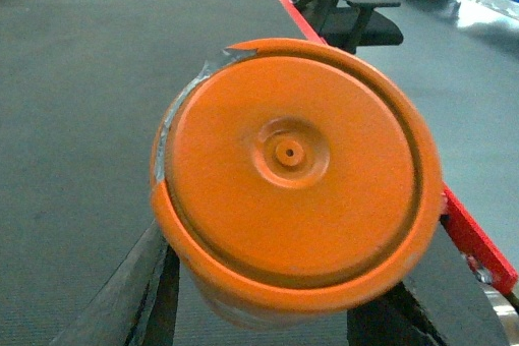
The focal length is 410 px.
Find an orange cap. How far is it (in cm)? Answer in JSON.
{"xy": [296, 181], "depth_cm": 6.4}
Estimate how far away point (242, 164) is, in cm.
6.5
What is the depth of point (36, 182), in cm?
44.2
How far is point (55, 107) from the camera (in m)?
0.587
